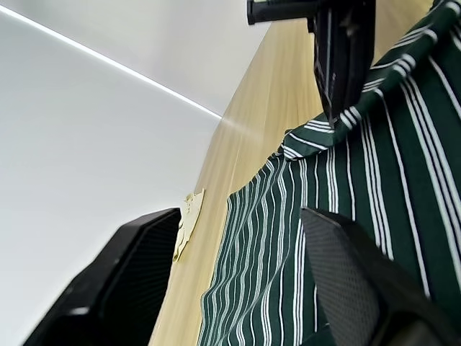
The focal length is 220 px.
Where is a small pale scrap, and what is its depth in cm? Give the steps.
Location: (189, 217)
Edges: (180, 257), (194, 193)
Size in pixels = sqrt((194 - 180)**2 + (257 - 193)**2) = 66 px
Physical size ~ 22.2 cm
Distance = focal length * physical size / size in pixels = 220 * 22.2 / 66 = 74.0 cm
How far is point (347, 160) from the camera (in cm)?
17.2
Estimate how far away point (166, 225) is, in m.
0.084
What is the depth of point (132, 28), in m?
0.725
